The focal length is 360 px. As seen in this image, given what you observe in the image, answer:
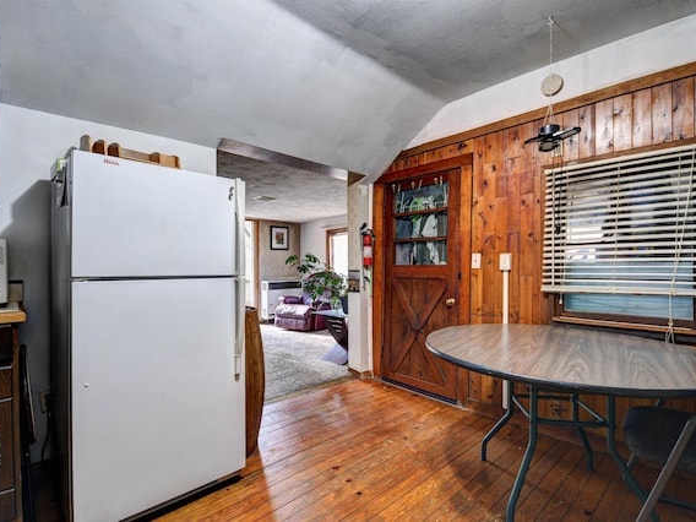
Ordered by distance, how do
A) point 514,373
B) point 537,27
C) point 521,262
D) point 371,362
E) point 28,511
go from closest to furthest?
point 514,373 → point 28,511 → point 537,27 → point 521,262 → point 371,362

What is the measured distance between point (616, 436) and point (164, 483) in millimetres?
2569

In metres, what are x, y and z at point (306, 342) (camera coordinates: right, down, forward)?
(-0.65, 1.29, 5.69)

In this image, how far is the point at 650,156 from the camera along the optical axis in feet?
6.80

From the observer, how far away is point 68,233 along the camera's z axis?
154 cm

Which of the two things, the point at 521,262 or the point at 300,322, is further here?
the point at 300,322

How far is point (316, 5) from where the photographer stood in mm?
1945

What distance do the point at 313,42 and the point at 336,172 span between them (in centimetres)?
139

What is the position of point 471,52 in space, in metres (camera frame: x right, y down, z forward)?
(0.83, -1.40, 2.38)

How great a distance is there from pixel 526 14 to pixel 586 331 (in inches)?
74.1

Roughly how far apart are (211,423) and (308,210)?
5655 mm

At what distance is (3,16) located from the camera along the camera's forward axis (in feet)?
5.44

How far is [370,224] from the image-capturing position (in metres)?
3.71

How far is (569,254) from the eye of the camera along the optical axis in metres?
2.39

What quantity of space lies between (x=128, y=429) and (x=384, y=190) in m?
2.82

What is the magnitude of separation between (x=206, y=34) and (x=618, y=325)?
116 inches

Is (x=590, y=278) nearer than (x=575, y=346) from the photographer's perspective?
No

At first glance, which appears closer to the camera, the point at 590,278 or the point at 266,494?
the point at 266,494

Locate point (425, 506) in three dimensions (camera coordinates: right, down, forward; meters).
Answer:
(0.39, 1.21, 1.76)

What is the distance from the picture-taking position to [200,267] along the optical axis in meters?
1.85

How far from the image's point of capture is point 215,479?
1.89 m

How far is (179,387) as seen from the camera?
1768mm

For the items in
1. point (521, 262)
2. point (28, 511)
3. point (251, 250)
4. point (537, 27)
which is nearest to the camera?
point (28, 511)
